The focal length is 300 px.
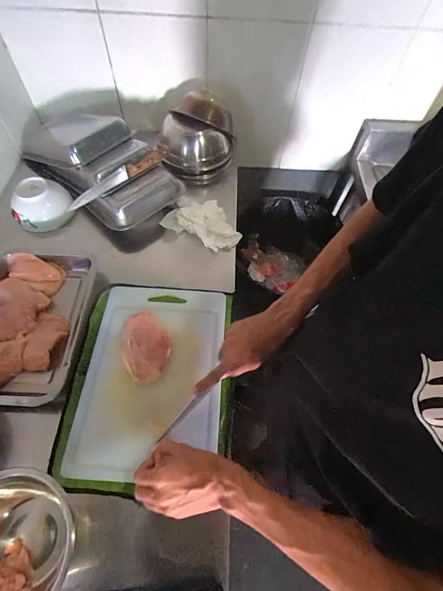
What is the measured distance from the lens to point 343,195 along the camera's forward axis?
114.0 centimetres

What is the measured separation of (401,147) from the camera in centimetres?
94.1

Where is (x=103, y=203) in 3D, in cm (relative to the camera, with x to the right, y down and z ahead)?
(-27.3, -21.3, 69.7)

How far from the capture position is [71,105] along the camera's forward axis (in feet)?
2.90

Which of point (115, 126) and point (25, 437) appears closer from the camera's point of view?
point (25, 437)

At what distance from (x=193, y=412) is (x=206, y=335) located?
0.460 ft

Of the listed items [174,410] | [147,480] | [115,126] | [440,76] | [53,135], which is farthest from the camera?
[53,135]

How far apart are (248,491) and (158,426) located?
0.613 ft

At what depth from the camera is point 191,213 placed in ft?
2.36

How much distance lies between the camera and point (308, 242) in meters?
1.26

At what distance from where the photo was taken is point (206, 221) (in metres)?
0.71

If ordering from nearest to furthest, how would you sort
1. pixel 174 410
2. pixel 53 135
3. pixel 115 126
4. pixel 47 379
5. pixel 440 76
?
pixel 174 410 → pixel 47 379 → pixel 115 126 → pixel 440 76 → pixel 53 135

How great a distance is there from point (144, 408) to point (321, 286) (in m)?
0.35

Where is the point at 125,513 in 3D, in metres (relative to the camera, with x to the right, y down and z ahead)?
(-0.180, 0.408, 0.565)

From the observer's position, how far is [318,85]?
81.5cm

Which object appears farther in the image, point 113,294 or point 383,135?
point 383,135

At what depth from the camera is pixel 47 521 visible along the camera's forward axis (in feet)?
1.51

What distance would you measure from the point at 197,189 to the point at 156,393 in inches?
22.66

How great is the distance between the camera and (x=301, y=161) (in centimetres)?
103.6

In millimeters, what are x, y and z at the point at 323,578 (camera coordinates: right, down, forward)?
(99, 276, 294)

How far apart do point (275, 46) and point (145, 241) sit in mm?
788

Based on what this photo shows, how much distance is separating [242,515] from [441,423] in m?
0.30
